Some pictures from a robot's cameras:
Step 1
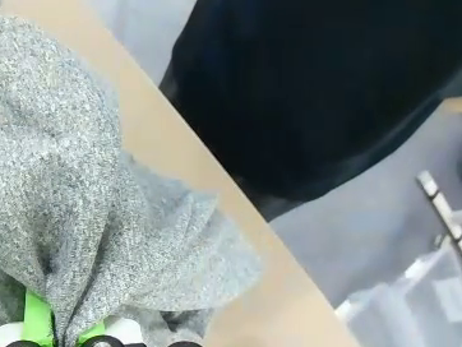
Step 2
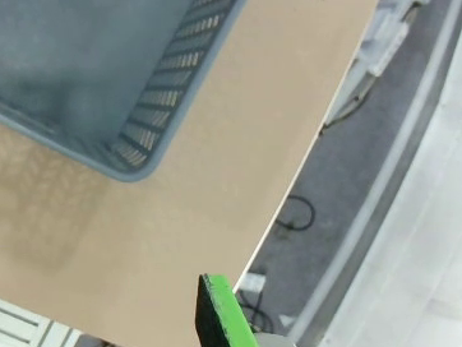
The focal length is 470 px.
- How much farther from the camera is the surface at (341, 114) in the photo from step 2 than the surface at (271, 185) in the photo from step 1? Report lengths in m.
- 0.97 metres
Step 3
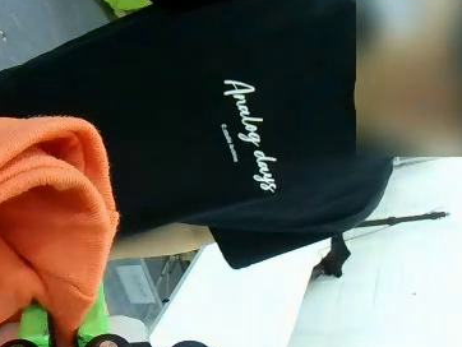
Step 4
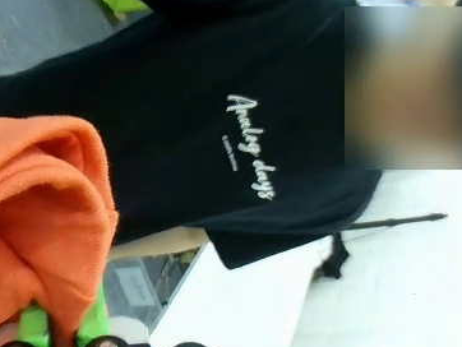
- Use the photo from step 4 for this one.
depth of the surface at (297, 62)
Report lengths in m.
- Approximately 0.44 metres
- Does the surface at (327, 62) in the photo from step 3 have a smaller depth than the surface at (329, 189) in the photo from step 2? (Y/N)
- Y
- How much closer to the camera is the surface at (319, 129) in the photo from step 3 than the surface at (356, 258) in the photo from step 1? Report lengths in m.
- 0.95 metres
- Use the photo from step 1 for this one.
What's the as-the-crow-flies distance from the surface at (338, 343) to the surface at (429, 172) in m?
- Approximately 1.17 metres
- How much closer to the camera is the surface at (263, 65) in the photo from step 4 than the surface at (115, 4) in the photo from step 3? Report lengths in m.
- 1.34 metres
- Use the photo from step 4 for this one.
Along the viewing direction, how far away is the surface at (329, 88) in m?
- Approximately 0.45 metres
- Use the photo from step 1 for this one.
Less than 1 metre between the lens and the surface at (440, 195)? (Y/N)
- N
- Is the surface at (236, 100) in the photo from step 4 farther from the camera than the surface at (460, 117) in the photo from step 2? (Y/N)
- N
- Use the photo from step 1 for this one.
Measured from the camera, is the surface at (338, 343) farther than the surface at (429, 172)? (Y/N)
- N
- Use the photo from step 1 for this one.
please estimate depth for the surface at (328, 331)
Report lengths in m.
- Approximately 0.47 metres
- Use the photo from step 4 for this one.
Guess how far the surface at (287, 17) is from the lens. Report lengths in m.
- Approximately 0.43 metres
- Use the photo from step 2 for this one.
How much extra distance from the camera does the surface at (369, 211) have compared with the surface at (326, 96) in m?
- Approximately 1.11 metres
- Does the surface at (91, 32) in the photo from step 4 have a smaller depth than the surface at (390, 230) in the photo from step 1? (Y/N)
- N
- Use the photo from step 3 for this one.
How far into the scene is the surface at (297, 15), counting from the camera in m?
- Approximately 0.39 metres
